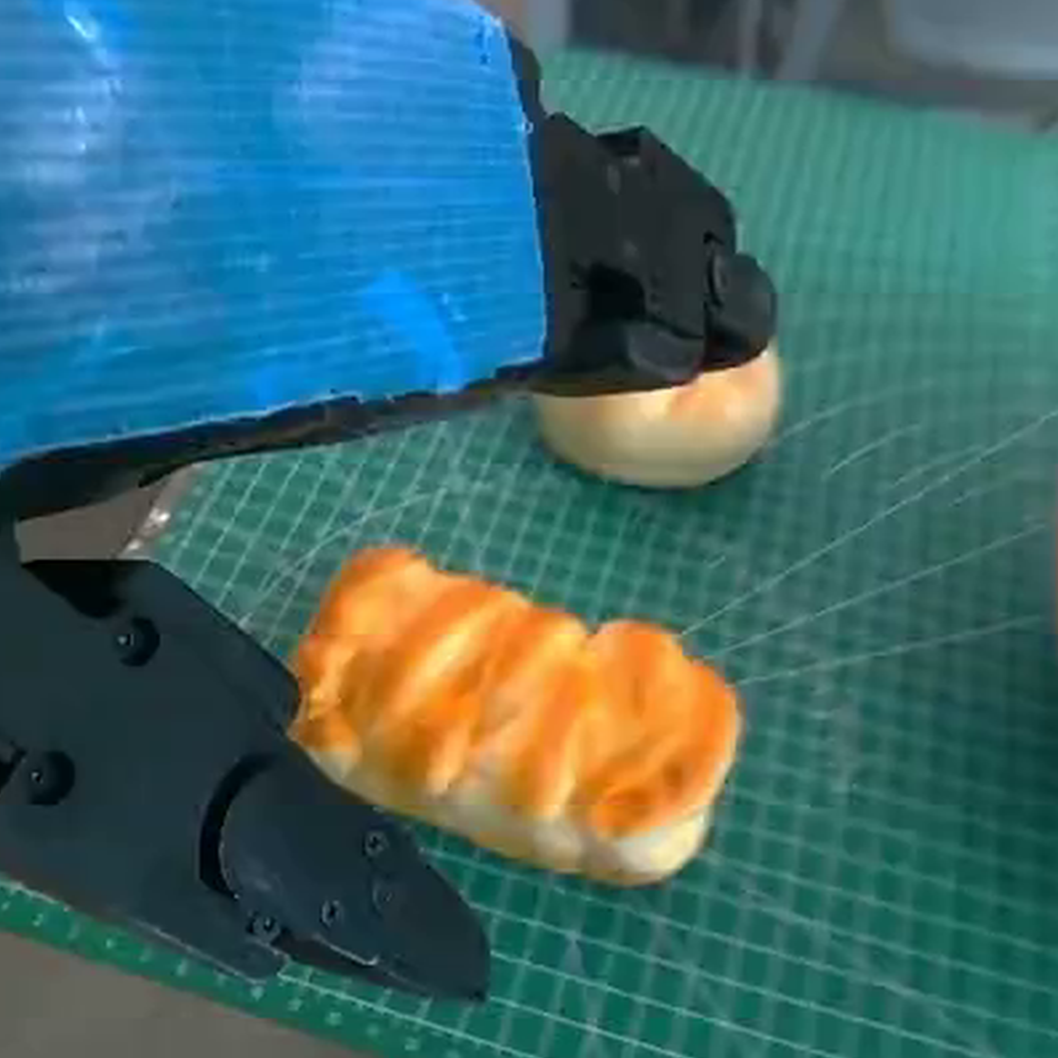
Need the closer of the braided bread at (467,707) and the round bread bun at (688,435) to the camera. Looks like the braided bread.
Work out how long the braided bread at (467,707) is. That's around 4.1 inches.
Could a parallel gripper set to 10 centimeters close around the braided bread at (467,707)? Yes.
